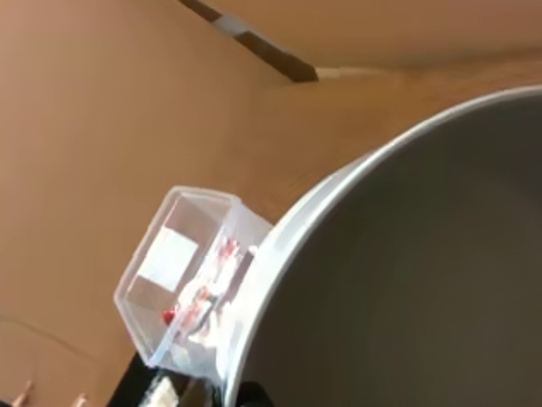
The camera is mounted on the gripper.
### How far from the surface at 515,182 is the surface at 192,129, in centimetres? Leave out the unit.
103.4

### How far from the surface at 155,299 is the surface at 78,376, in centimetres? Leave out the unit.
42.3

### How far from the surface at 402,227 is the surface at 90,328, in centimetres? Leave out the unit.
108.3

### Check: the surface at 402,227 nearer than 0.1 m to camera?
no

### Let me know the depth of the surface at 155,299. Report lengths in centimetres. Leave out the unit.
82.1

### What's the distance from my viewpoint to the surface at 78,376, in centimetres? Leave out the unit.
111.1

